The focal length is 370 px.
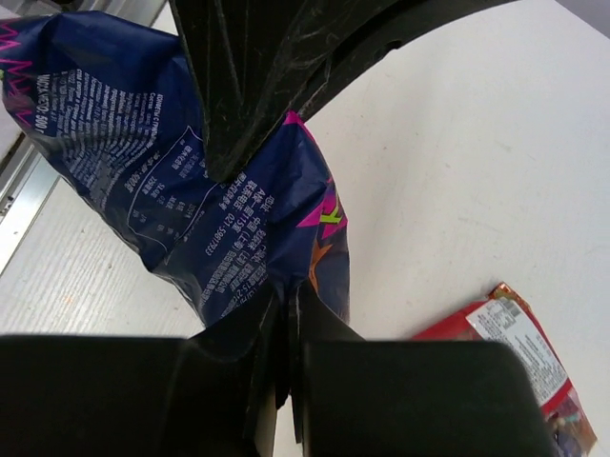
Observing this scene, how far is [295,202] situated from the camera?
0.426 feet

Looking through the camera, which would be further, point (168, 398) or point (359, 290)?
point (359, 290)

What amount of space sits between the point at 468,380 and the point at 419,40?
1.639 ft

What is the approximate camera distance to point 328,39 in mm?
102

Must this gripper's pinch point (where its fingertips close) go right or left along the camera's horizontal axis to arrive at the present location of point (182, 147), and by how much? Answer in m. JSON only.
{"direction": "left", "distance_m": 0.045}

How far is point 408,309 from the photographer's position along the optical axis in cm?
39.2

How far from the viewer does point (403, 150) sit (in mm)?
418

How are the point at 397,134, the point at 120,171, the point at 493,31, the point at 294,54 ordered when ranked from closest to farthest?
the point at 294,54, the point at 120,171, the point at 397,134, the point at 493,31

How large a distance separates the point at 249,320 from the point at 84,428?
0.062 meters

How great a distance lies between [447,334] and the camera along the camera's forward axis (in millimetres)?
374

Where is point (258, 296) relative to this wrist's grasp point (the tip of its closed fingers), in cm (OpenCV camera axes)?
(-0.7, 0.2, -3.9)

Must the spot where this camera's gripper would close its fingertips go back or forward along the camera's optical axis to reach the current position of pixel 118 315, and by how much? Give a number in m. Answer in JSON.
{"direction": "forward", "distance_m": 0.164}

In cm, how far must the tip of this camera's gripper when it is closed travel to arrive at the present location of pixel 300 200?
3.5

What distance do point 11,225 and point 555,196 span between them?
0.588 meters

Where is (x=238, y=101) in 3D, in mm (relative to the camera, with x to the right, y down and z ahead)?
(-22, -45, 125)

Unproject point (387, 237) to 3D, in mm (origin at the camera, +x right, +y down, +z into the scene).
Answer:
(87, 4, 397)

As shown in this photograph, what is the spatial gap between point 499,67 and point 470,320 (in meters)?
0.331

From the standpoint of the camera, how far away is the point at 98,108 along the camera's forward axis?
0.149 metres

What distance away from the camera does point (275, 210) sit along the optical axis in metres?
0.134

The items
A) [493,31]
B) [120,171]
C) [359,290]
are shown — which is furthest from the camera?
[493,31]

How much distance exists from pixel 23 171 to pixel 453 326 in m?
0.422

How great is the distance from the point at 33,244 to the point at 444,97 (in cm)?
45.0

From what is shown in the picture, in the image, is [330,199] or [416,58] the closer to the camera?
[330,199]

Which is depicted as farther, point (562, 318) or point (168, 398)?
point (562, 318)

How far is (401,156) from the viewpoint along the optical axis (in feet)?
1.366

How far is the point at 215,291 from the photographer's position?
0.166m

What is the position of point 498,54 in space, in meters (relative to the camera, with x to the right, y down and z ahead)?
(0.252, -0.234, 0.481)
